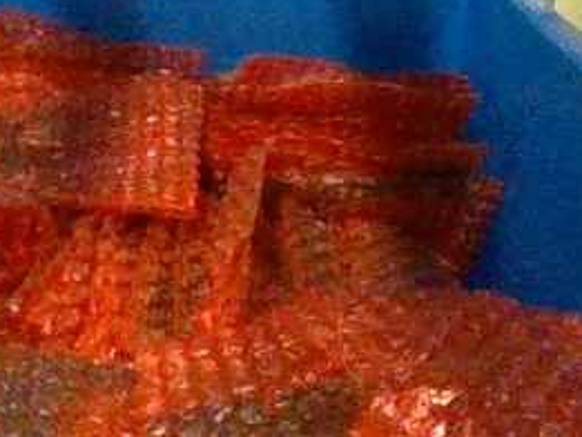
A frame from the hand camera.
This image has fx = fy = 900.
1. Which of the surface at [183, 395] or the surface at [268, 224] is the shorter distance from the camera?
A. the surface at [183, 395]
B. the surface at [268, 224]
A
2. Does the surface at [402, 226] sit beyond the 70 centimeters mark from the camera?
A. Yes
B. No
B
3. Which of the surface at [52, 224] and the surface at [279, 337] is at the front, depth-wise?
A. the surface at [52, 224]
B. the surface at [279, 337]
B
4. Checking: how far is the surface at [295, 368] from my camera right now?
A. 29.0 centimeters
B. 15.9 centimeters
A
